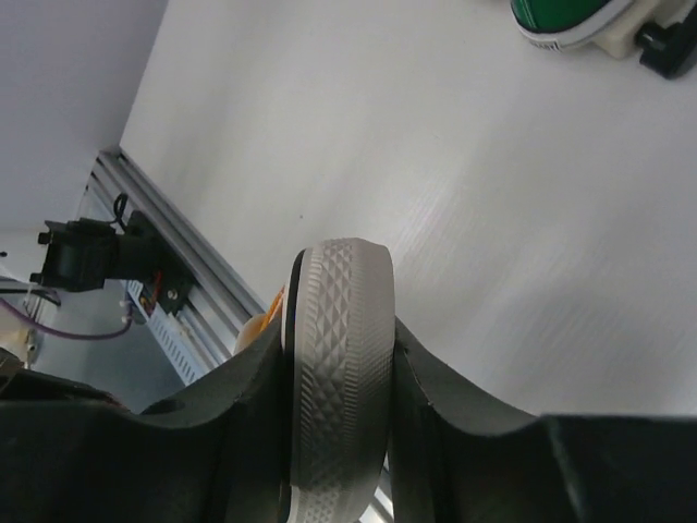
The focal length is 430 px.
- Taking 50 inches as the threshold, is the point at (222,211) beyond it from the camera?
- no
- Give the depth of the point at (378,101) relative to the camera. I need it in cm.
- Estimated at 39.8 centimetres.
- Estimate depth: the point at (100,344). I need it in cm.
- About 71.1 centimetres from the camera.
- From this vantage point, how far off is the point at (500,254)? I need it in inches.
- About 12.5 inches from the camera.
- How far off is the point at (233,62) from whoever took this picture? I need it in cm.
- The camera is 54.3 centimetres from the point at (233,62).
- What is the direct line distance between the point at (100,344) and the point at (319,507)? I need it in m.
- They're about 0.733 metres apart.
